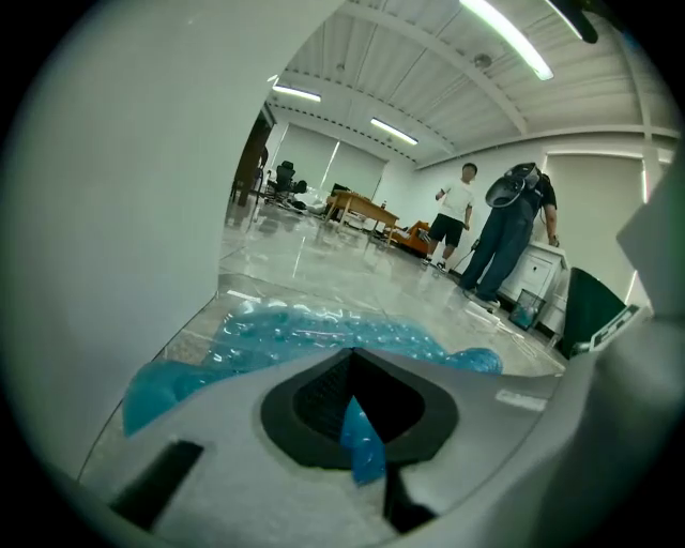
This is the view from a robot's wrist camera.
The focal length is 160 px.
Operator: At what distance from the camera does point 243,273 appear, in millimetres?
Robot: ~299 mm
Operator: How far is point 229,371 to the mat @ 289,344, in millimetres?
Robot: ~79 mm
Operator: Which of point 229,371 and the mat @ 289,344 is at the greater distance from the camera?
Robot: the mat @ 289,344
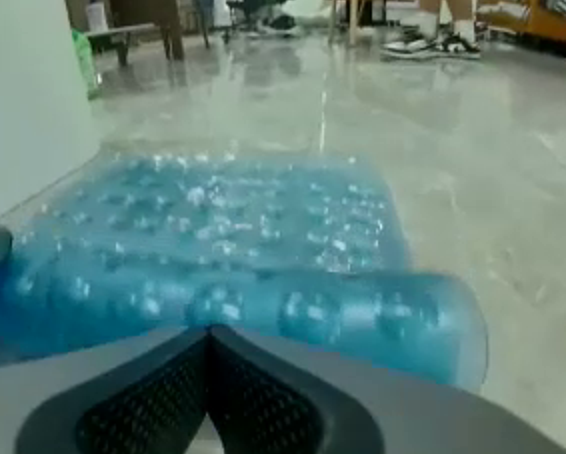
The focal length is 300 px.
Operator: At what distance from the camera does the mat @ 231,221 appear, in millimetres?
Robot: ~295 mm
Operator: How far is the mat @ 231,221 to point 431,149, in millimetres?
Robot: ~329 mm
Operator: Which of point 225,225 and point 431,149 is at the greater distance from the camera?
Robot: point 431,149
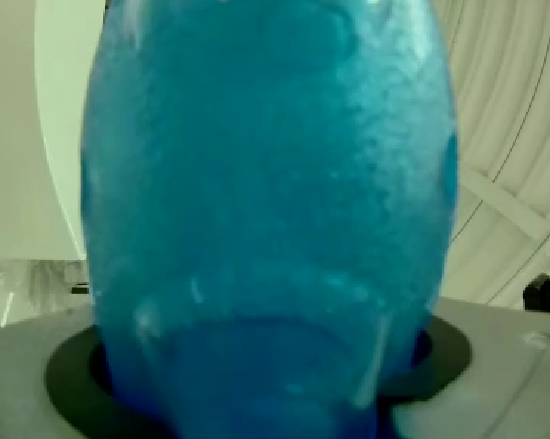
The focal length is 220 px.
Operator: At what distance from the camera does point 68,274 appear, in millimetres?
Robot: ~1636 mm
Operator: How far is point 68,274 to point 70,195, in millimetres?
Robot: ~1583 mm
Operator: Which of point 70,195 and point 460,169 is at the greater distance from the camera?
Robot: point 460,169
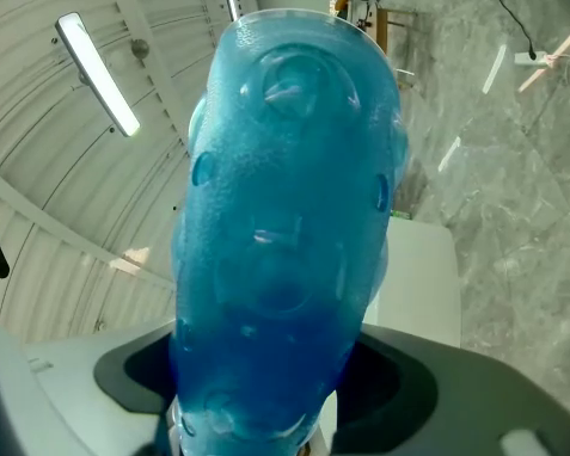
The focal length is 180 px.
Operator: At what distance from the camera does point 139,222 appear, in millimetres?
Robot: ~1735 mm
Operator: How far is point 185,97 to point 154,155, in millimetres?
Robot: ~1175 mm
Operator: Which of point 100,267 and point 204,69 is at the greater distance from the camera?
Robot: point 204,69
